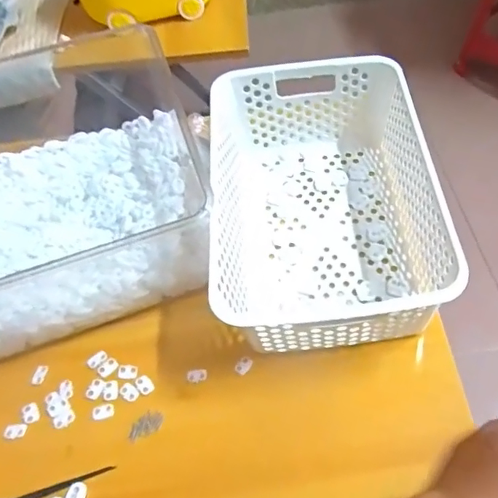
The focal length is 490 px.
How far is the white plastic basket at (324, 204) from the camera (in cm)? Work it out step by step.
Edge pixels: (339, 57), (339, 347)
Real span: about 30.2 cm
Span in pixels = 347 - 57 = 290 px
Depth = focal length * real span / span in pixels = 490 * 30.2 / 290 = 51.0 cm
